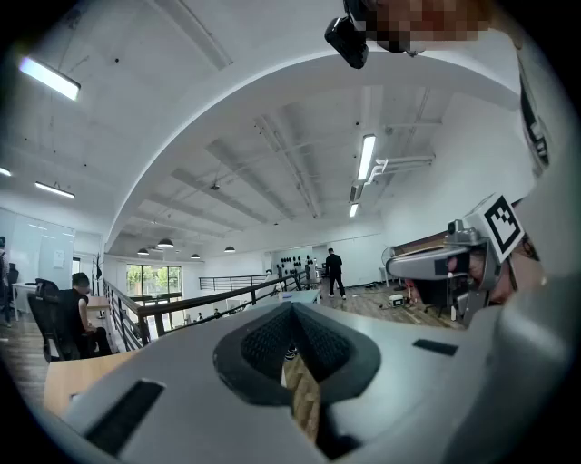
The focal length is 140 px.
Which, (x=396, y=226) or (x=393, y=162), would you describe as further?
(x=396, y=226)

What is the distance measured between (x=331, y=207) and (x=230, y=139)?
177.66 inches

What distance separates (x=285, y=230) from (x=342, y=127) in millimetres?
5071

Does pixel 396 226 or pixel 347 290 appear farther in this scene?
pixel 347 290

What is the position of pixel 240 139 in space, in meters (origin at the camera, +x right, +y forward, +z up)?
(-0.982, 2.307, 1.888)

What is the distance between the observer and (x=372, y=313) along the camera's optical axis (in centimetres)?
259.4

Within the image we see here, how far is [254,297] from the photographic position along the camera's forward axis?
206.9cm

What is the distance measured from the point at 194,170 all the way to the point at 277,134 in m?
2.428

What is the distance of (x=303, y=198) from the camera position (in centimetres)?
446.6

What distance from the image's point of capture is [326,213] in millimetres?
6298

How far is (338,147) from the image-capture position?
253.7 centimetres

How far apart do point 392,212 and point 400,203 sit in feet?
2.352

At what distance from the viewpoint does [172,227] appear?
16.457 feet

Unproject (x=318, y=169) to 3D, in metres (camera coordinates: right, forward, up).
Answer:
(0.717, 3.254, 1.665)

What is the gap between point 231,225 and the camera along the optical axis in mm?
6633

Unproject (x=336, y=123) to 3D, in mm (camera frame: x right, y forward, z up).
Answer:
(833, 2003, 1995)

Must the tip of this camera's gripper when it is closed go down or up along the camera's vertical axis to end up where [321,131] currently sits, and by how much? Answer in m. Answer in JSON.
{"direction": "up", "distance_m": 1.987}

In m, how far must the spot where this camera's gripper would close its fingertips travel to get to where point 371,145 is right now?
2.562

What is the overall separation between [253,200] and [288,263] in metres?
3.378

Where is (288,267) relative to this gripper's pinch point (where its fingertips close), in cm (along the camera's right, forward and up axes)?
(-9.0, 646.2, -158.3)

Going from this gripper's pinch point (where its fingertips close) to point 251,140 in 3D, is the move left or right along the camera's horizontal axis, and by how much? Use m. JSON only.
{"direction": "left", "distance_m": 0.789}

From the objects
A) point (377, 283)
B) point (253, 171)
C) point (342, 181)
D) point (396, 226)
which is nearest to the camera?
point (253, 171)

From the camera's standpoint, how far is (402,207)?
12.511 ft

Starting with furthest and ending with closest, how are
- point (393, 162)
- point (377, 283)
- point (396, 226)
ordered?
1. point (377, 283)
2. point (396, 226)
3. point (393, 162)

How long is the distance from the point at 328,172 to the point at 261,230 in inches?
178.78

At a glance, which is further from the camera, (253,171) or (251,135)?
(253,171)

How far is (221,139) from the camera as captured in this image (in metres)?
2.219
